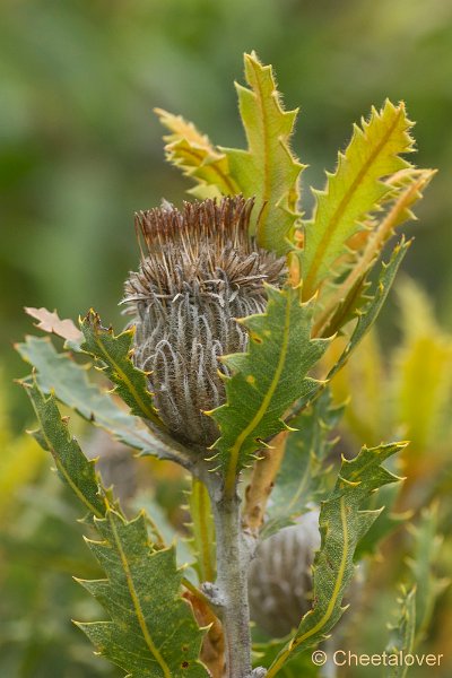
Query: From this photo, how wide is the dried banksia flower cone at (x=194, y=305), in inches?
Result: ~1.4 inches
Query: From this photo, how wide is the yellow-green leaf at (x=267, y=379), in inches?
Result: ~0.9 inches
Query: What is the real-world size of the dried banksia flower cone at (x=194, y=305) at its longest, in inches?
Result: ~2.5 inches
